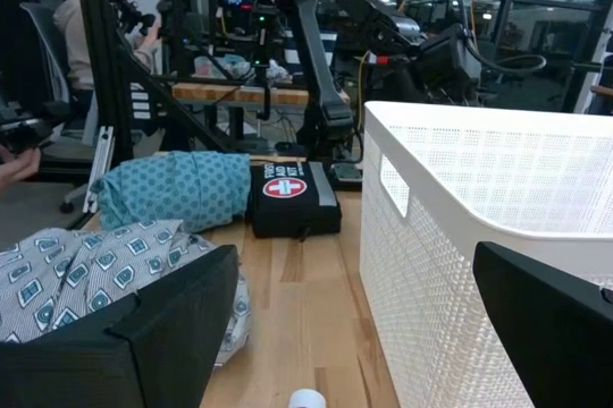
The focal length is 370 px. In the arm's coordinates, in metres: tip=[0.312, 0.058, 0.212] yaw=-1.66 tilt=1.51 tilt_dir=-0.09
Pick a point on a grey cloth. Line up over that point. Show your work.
Grey cloth: at (66, 271)
Where the gripper would land: below the picture
Gap right in the picture ≈ -0.223 m
Gap up in the picture ≈ 0.157 m
Picture right, in the arm's axes = (cos(yaw), sin(yaw)) = (cos(-1.66), sin(-1.66)) = (-0.089, -0.996)
Picture up, in the arm's axes = (-sin(yaw), cos(yaw)) = (0.996, -0.089)
Move = gap right × picture right + gap up × picture up = -0.223 × (-0.089, -0.996) + 0.157 × (0.996, -0.089) = (0.176, 0.208) m
Goal = tip + move = (0.312, 0.058) + (0.176, 0.208) = (0.488, 0.266) m
Distance to move = √(0.176² + 0.208²) = 0.272 m
Lined up to begin with (within 0.02 m)? 0.272 ≥ 0.02, so no
